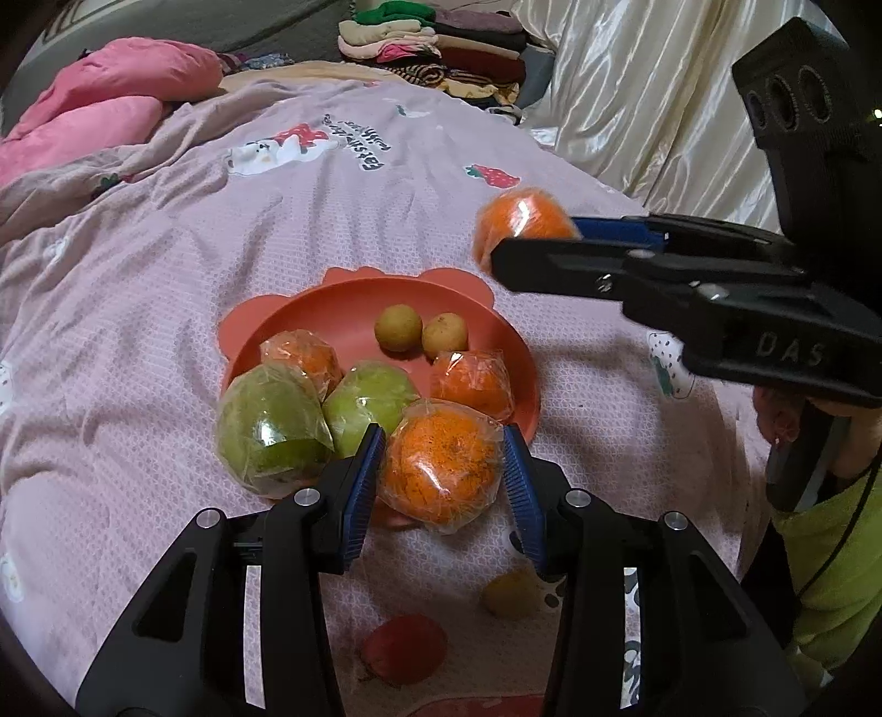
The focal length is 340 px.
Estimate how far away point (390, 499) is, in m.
0.103
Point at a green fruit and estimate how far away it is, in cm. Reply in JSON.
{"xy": [270, 429], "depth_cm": 9.9}
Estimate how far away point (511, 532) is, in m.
0.140
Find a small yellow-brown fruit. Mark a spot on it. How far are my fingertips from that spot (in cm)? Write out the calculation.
Where the fingertips would meet: at (439, 441), depth ≈ 13.1 cm
Small yellow-brown fruit: at (445, 332), depth ≈ 18.0 cm
Forward = object depth - fingertip depth = 18.0 - 13.1 = 4.9 cm
Right of the fingertips ≈ 0.3 cm
Down from the fingertips ≈ -4.6 cm
Straight-line distance = √(forward² + right² + down²) = √(4.9² + 0.3² + (-4.6)²) = 6.7 cm
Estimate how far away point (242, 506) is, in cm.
11.5
